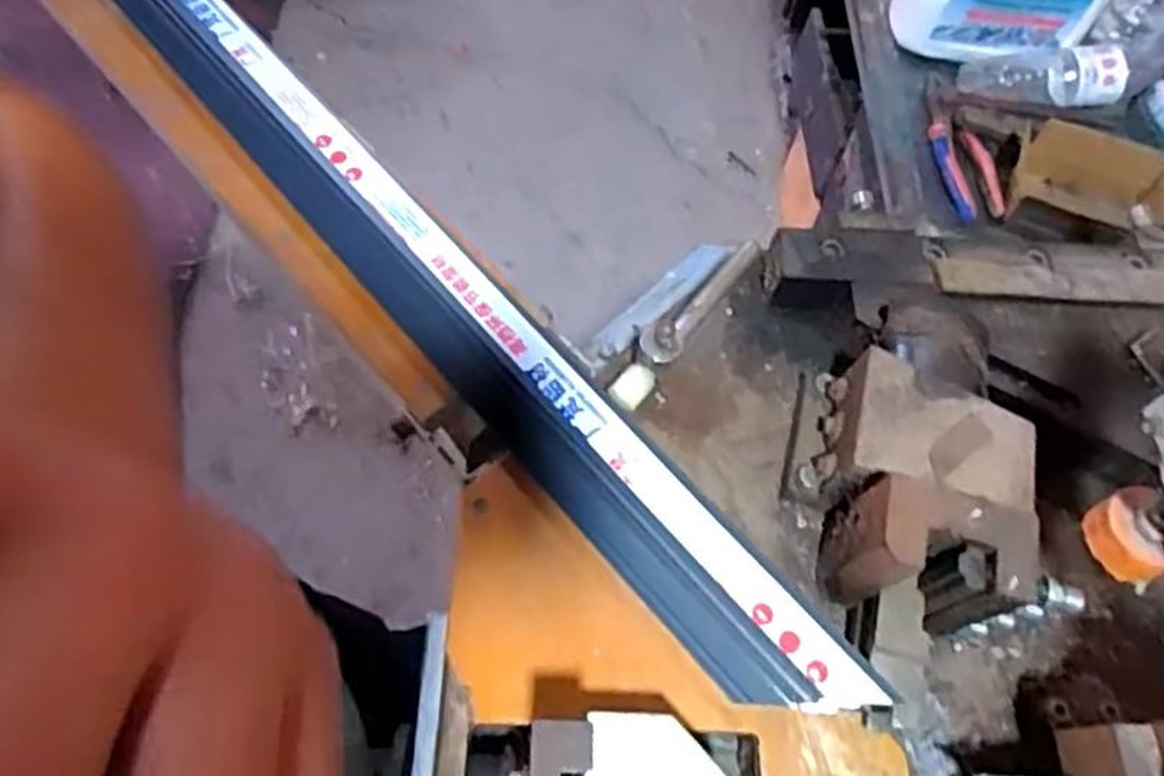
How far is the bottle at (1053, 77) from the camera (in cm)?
94.3
